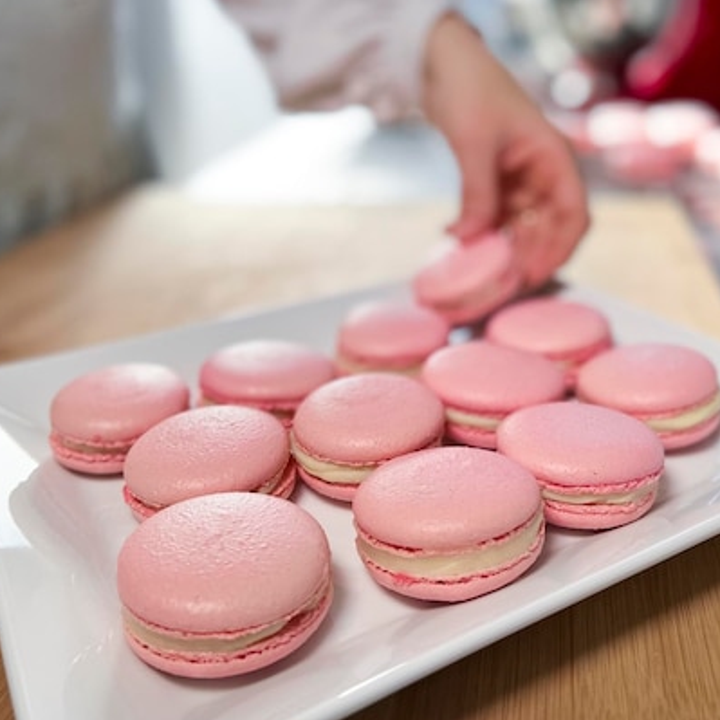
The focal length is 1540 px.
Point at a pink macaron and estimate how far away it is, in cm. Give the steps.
Location: (224, 583)
Edges: (123, 614), (329, 553)
Apparent span = sqrt((329 - 123)^2 + (614 - 553)^2) = 215 px
Actual span ≈ 4.7 cm
Distance from the camera = focal length * actual span / apparent span = 1540 * 4.7 / 215 = 33.7 cm
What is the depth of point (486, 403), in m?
0.435
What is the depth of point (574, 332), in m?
0.486
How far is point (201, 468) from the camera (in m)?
0.388
